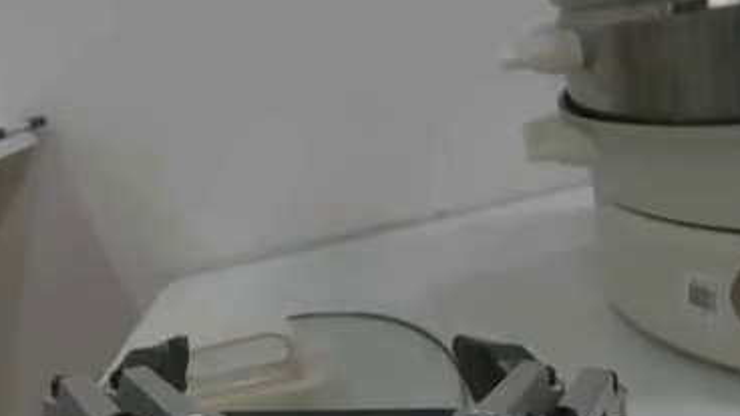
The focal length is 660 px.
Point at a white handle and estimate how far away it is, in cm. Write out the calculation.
Location: (547, 51)
Edges: (505, 49), (582, 49)
Span in the image = 582 - 505 = 77 px
Actual span ≈ 4.4 cm
Distance from the camera = focal length × actual span / span in the image = 660 × 4.4 / 77 = 37.7 cm
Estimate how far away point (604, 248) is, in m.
0.429
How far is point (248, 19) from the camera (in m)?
0.691
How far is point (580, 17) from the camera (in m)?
0.370
